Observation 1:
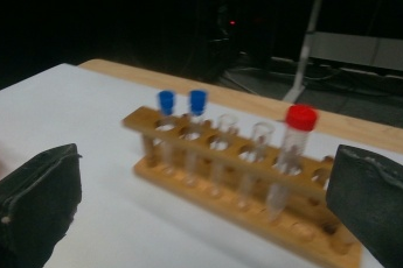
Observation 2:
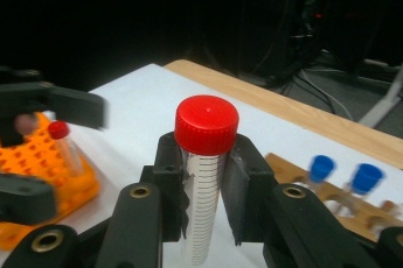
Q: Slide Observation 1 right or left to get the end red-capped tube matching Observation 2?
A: left
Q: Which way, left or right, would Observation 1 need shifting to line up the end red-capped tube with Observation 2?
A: left
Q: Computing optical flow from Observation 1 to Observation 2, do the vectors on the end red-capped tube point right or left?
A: left
